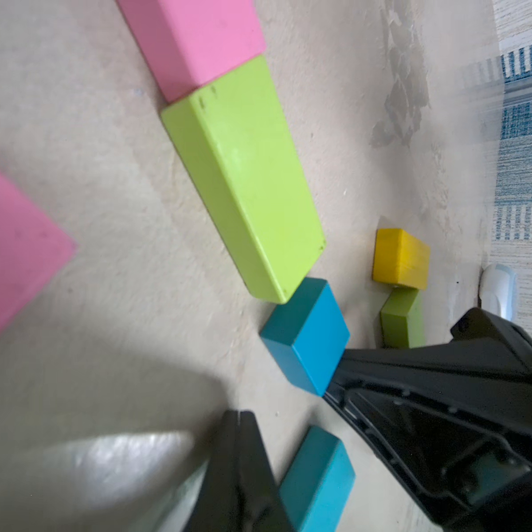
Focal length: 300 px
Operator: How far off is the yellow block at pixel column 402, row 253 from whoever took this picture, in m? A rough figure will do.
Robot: 0.16 metres
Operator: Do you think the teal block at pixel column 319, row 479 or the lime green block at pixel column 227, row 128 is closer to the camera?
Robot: The lime green block
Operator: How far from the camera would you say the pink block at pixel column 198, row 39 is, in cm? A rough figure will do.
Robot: 6 centimetres
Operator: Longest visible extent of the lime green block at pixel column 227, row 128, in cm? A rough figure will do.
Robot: 6 centimetres
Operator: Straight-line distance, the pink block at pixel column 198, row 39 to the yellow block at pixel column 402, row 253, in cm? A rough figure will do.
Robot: 14 centimetres
